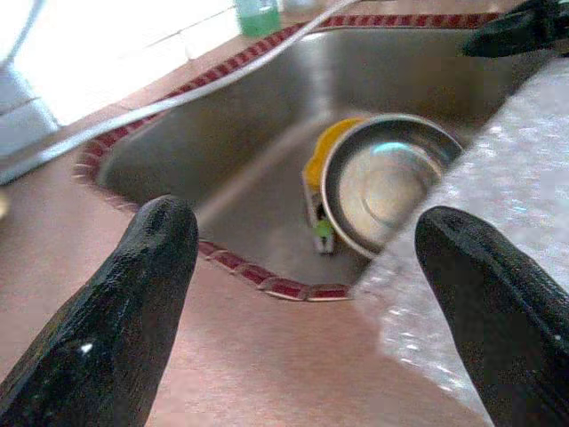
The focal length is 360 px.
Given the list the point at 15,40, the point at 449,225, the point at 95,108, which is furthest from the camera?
the point at 95,108

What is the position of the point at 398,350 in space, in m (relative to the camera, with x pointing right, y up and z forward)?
(0.036, -0.045, 0.118)

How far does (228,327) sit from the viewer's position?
17.0 centimetres

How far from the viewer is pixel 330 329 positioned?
0.159 meters

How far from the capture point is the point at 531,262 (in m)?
0.071

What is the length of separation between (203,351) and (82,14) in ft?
1.283

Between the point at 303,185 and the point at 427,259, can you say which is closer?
the point at 427,259

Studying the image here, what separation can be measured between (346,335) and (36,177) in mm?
306

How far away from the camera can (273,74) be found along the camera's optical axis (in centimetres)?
47.7

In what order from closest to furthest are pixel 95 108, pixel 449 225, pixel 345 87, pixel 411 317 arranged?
pixel 449 225, pixel 411 317, pixel 95 108, pixel 345 87

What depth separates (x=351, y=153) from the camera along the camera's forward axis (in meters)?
0.410

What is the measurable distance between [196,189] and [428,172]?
26.8 centimetres

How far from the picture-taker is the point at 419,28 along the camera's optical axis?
45.5 centimetres

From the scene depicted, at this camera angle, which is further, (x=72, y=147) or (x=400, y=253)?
(x=72, y=147)

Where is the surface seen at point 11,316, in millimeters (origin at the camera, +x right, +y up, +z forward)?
(-155, -57, 198)

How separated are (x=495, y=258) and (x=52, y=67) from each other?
0.443 meters

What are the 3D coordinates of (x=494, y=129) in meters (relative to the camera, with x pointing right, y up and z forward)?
(0.110, 0.046, 0.189)

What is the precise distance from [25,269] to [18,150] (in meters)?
0.201

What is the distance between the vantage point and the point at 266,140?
49.8 cm

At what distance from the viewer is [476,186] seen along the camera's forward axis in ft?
0.525

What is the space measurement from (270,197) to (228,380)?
31.4 centimetres

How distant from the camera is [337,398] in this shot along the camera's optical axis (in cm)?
13.7

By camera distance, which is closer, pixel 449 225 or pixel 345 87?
pixel 449 225
